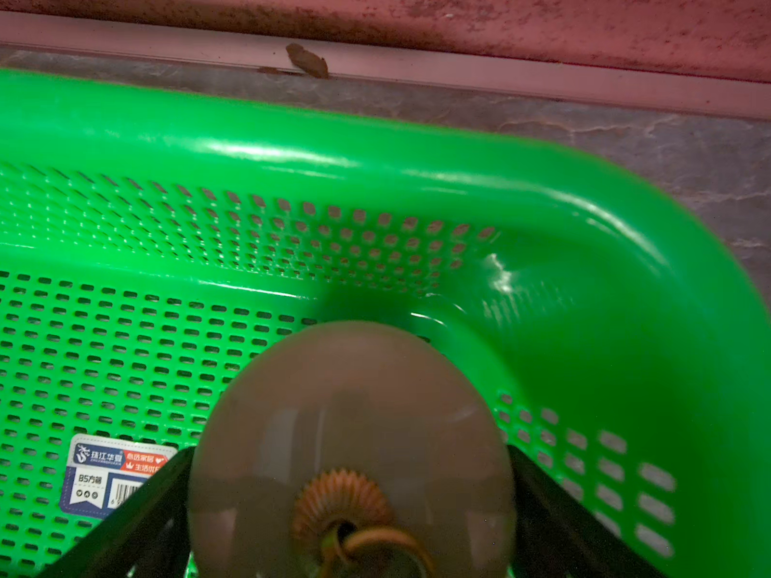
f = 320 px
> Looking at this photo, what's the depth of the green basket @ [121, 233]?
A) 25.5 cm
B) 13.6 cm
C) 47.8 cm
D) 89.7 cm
B) 13.6 cm
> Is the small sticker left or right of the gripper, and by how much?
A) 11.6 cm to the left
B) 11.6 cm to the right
A) 11.6 cm to the left
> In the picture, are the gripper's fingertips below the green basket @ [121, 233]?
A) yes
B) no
A) yes
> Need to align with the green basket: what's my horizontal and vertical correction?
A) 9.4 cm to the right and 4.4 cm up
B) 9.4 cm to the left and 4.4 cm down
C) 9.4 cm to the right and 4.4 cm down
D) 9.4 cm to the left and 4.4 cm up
D) 9.4 cm to the left and 4.4 cm up
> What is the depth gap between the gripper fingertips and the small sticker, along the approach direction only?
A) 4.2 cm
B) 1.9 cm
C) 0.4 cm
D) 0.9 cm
A) 4.2 cm
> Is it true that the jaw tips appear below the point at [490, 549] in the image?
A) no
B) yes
A) no
